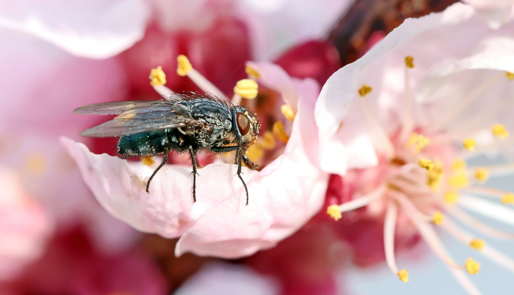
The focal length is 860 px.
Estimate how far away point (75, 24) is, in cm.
5.3
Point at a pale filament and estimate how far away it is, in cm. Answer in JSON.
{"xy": [390, 235], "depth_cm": 5.5}
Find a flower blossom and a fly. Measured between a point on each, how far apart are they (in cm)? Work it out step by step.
Flower blossom: at (219, 181), depth ≈ 4.7 cm
Fly: at (178, 128), depth ≈ 5.0 cm
Difference in the image plane ≈ 0.4 cm
Depth difference = 5.0 - 4.7 = 0.3 cm
Total distance = √(difference in the image plane² + depth difference²) = √(0.4² + 0.3²) = 0.5 cm
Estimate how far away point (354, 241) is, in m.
0.058
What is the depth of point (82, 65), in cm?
5.8
